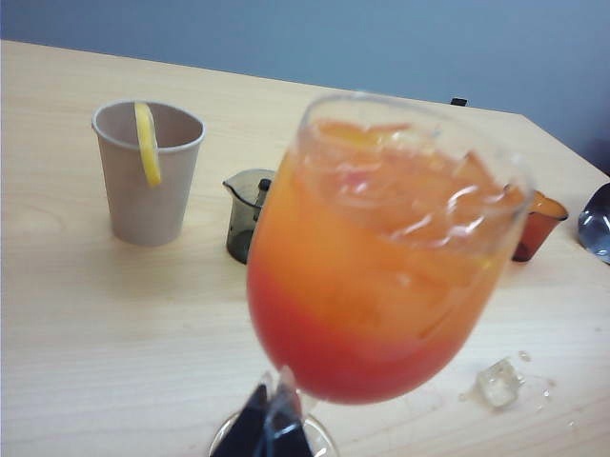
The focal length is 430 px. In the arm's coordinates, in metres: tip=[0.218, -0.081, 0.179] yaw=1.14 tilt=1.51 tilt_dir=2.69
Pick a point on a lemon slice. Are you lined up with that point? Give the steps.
Lemon slice: pixel (146, 143)
Where the gripper would land, going straight down: below the picture
Gap right in the picture ~ -0.085 m
Gap up in the picture ~ 0.179 m
Picture right, in the arm's axes = (cos(yaw), sin(yaw)) = (cos(1.14), sin(1.14)) = (0.418, 0.909)
Picture up, in the arm's axes = (-sin(yaw), cos(yaw)) = (-0.909, 0.418)
Move = gap right * picture right + gap up * picture up = -0.085 * (0.418, 0.909) + 0.179 * (-0.909, 0.418) = (-0.198, -0.002) m
Target = tip + move = (0.218, -0.081) + (-0.198, -0.002) = (0.020, -0.083) m
Distance to move = sqrt((-0.198)**2 + (-0.002)**2) = 0.198 m
Lined up (within 0.02 m)? 0.198 >= 0.02, so no
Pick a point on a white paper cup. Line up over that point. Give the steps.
White paper cup: pixel (143, 211)
Where the gripper would land, going straight down: below the picture
Gap right in the picture ~ -0.099 m
Gap up in the picture ~ 0.212 m
Picture right, in the arm's axes = (cos(yaw), sin(yaw)) = (cos(1.14), sin(1.14)) = (0.418, 0.909)
Picture up, in the arm's axes = (-sin(yaw), cos(yaw)) = (-0.909, 0.418)
Move = gap right * picture right + gap up * picture up = -0.099 * (0.418, 0.909) + 0.212 * (-0.909, 0.418) = (-0.234, -0.001) m
Target = tip + move = (0.218, -0.081) + (-0.234, -0.001) = (-0.016, -0.082) m
Distance to move = sqrt((-0.234)**2 + (-0.001)**2) = 0.234 m
Already lined up (within 0.02 m)? 0.234 >= 0.02, so no
